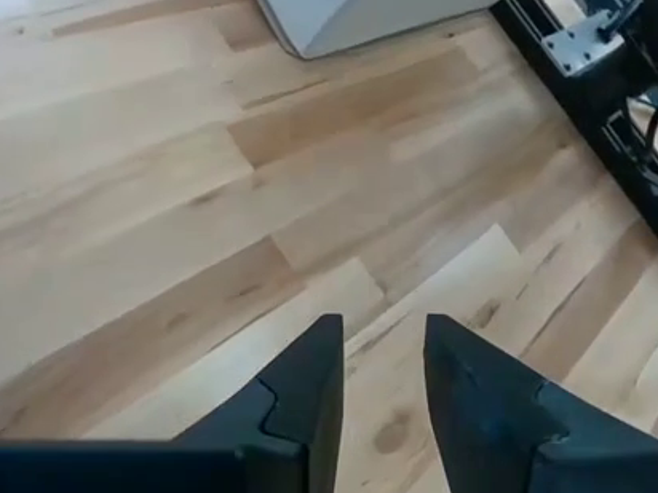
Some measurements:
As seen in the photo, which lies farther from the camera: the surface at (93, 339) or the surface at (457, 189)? surface at (457, 189)
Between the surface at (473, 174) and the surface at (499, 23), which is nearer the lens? surface at (473, 174)
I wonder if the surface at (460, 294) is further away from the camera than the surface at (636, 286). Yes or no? no
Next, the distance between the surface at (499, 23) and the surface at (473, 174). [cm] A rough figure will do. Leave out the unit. 23
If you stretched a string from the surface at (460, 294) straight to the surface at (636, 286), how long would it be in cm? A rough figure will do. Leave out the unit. 23
